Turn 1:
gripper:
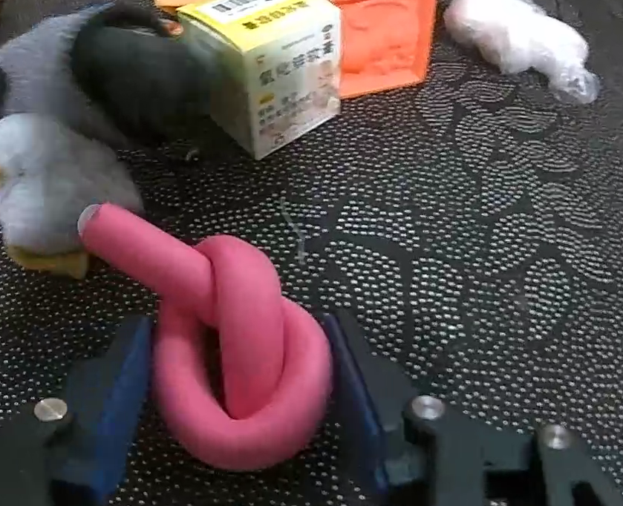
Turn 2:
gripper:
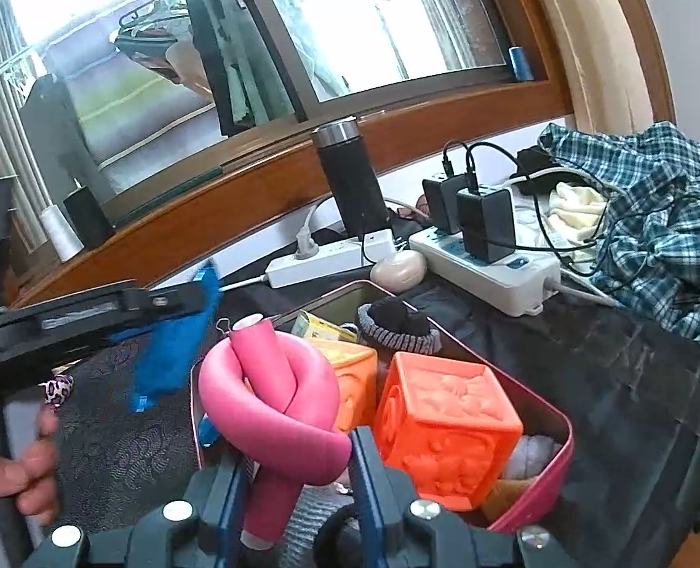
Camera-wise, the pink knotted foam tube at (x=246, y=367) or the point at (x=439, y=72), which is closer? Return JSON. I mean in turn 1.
{"estimate": "pink knotted foam tube at (x=246, y=367)"}
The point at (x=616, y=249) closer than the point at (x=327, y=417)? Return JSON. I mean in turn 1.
{"estimate": false}
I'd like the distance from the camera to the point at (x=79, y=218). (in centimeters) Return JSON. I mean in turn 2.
{"estimate_cm": 51.5}
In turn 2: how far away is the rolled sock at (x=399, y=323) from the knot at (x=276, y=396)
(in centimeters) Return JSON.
{"estimate_cm": 11.6}
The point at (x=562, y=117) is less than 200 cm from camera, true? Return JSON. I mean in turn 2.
{"estimate": true}
